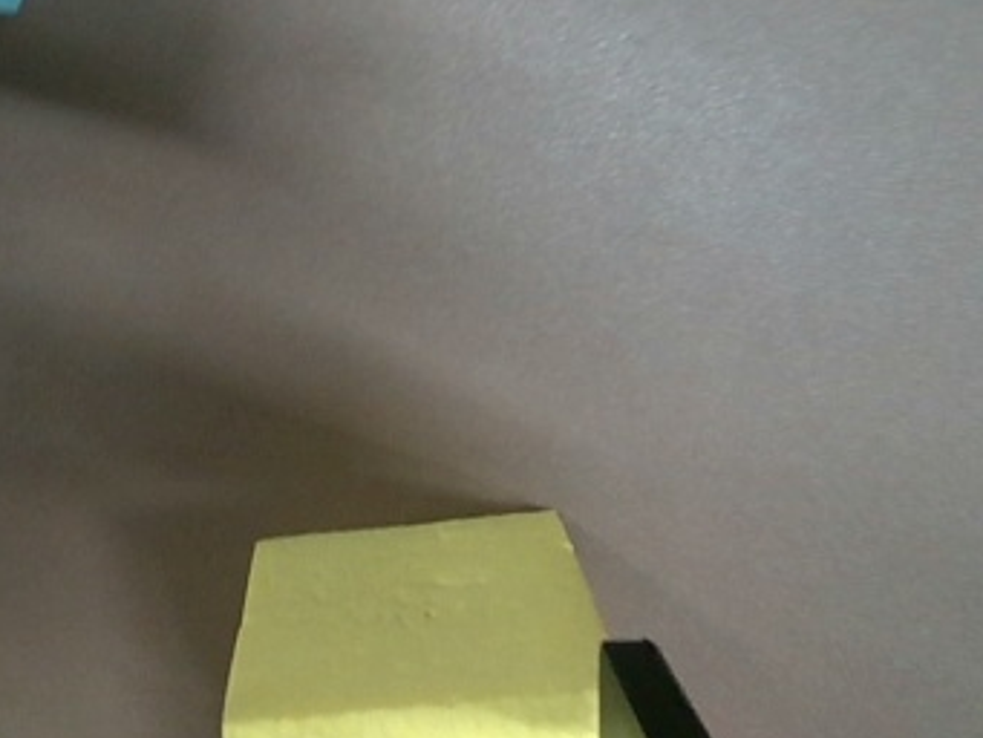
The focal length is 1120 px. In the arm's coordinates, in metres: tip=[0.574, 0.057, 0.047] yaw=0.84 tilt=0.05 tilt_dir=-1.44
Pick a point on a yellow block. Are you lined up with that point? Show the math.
Yellow block: at (413, 725)
Going straight down, the gripper lands at: (284, 596)
Gap right in the image ≈ 0.020 m
Gap up in the image ≈ -0.005 m
Image right, in the arm's axes = (cos(yaw), sin(yaw)) = (cos(0.84), sin(0.84)) = (0.667, 0.745)
Image up, in the arm's axes = (-sin(yaw), cos(yaw)) = (-0.745, 0.667)
Move = gap right × image right + gap up × image up = 0.020 × (0.667, 0.745) + (-0.005) × (-0.745, 0.667) = (0.017, 0.012) m
Goal = tip + move = (0.574, 0.057) + (0.017, 0.012) = (0.591, 0.069) m
Length of the move = √(0.017² + 0.012²) = 0.021 m
Lined up (within 0.02 m)? 0.021 ≥ 0.02, so no
